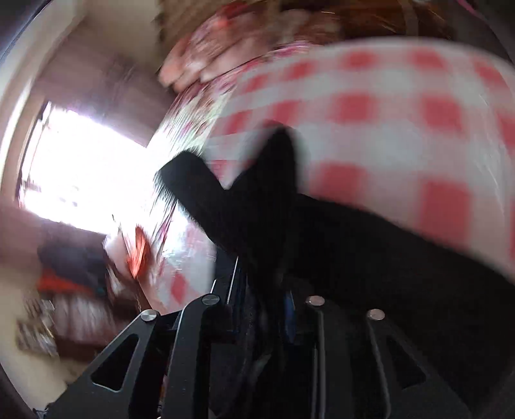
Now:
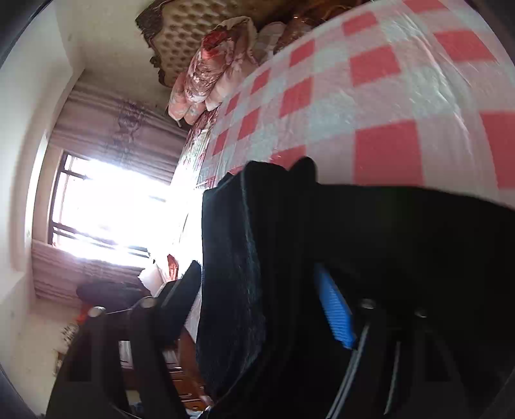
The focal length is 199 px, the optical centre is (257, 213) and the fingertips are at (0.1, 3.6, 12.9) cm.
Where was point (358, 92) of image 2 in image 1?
[424, 133]
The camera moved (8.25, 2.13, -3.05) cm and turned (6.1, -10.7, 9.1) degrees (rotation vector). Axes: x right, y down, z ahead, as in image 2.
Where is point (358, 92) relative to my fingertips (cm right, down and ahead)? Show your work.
Match in image 1: (424, 133)
Lens distortion: too large to triangulate
Estimated depth ≈ 14.9 cm
Right of the camera ≈ 9.8 cm
Down from the camera ≈ -11.7 cm
From the fingertips = (right, down, depth) - fingertips = (9.8, -11.7, 14.9) - (0.1, 3.6, 12.9) = (9.7, -15.3, 2.0) cm
Between the fingers? no
